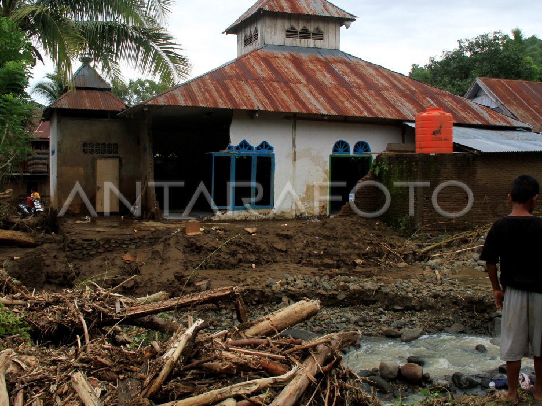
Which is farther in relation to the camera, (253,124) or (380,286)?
(253,124)

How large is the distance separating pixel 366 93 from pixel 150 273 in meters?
9.41

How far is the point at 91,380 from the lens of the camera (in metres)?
3.51

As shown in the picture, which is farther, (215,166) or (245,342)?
(215,166)

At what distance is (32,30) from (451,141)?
34.6ft

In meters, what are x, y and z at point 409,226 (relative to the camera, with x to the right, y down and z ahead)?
(3.25, 0.55, 12.72)

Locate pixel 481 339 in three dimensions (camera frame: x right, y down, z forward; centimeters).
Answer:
(308, 201, 799)

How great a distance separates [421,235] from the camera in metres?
12.3

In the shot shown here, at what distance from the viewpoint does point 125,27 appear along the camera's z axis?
13843mm

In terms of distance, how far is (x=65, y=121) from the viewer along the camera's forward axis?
15981 millimetres

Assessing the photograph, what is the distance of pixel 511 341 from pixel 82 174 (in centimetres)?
1420

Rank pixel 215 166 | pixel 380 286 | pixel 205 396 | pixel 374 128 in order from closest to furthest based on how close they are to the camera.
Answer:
pixel 205 396 → pixel 380 286 → pixel 374 128 → pixel 215 166

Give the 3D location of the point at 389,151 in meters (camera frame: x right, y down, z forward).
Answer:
(3.15, -1.38, 14.42)

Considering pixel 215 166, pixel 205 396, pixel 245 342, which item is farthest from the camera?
pixel 215 166

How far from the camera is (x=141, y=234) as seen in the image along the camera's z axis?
1178 cm

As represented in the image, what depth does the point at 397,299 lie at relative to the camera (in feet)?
30.3

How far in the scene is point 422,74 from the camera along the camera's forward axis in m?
32.7

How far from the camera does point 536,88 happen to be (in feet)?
75.9

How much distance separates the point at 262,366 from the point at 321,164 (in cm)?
1196

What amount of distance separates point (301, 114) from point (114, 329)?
11224 millimetres

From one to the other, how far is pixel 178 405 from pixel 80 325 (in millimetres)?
1610

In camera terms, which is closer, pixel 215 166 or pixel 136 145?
pixel 136 145

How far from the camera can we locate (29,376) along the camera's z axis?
11.4 ft
